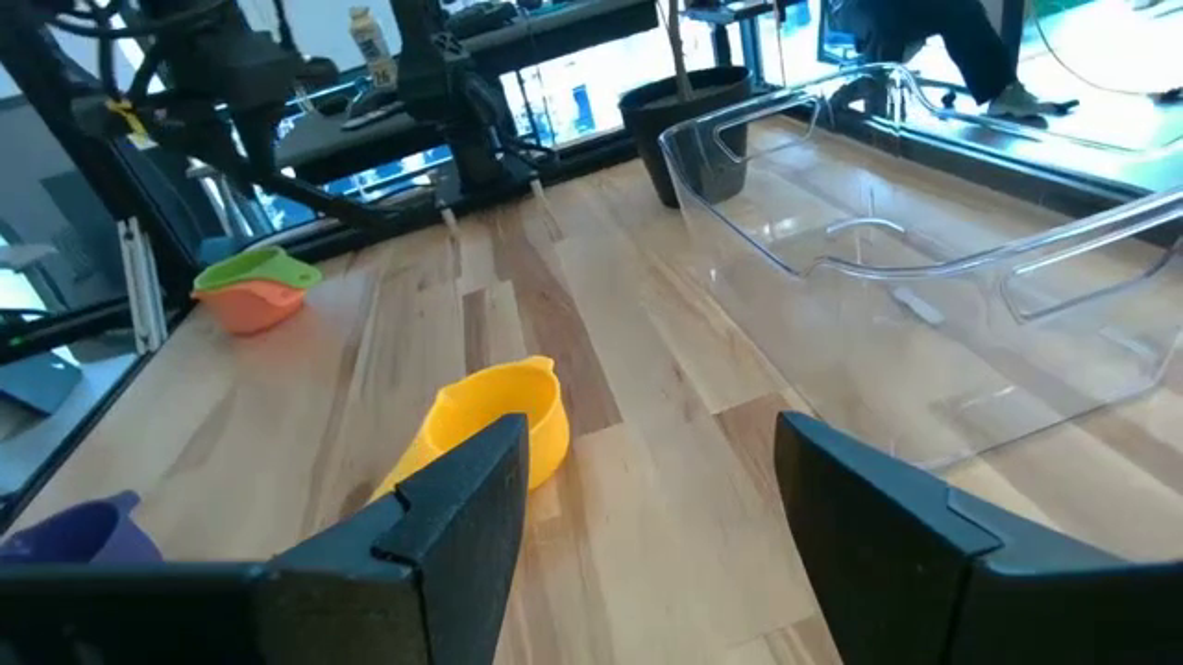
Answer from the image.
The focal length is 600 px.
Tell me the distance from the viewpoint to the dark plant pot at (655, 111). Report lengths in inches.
About 19.8 inches.

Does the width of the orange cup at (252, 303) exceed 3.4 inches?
No.

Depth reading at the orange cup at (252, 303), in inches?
About 21.5 inches.

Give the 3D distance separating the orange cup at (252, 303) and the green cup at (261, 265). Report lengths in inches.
About 2.4 inches.

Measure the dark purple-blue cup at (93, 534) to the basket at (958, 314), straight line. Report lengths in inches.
About 16.4 inches.

